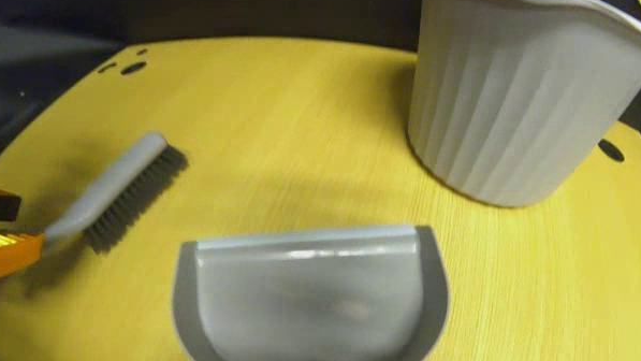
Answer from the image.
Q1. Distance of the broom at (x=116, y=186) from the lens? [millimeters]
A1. Approximately 286 mm.

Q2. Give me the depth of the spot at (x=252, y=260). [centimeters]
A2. Roughly 26.8 cm from the viewpoint.

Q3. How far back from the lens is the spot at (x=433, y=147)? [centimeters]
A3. It's about 33.9 cm away.

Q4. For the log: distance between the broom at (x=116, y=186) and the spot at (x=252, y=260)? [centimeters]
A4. They're about 15.8 cm apart.

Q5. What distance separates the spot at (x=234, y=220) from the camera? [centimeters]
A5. The depth is 32.1 cm.

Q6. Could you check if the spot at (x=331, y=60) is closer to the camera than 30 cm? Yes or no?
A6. No.

